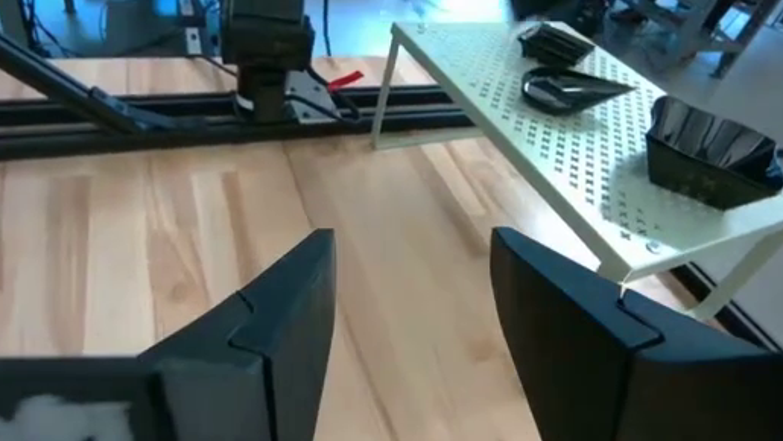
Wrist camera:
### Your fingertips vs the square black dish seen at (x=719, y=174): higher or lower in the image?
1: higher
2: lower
2

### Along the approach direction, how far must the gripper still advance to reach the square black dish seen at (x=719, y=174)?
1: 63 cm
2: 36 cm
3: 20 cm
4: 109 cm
3

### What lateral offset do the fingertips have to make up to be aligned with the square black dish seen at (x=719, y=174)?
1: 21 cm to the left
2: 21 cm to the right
2

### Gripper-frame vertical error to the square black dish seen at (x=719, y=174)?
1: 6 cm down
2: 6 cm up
1

